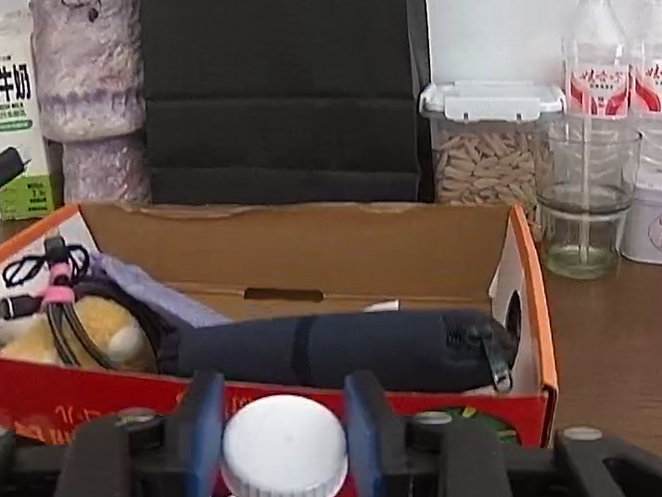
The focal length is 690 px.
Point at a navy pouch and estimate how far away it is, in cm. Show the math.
Location: (339, 343)
Opposite edges: (336, 388), (337, 312)
Apparent size = √((337 − 336)² + (388 − 312)²) = 76 px
Actual size ≈ 2.8 cm
Distance from the camera = focal length × actual size / apparent size = 690 × 2.8 / 76 = 25.4 cm
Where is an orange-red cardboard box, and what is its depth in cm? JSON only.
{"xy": [539, 297], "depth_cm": 30.8}
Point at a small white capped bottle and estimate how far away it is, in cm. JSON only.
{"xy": [284, 459], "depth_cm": 11.6}
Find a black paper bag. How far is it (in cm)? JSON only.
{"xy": [284, 37], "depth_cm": 57.9}
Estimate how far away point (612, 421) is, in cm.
32.3
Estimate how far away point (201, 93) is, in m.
0.62
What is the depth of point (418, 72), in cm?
56.4
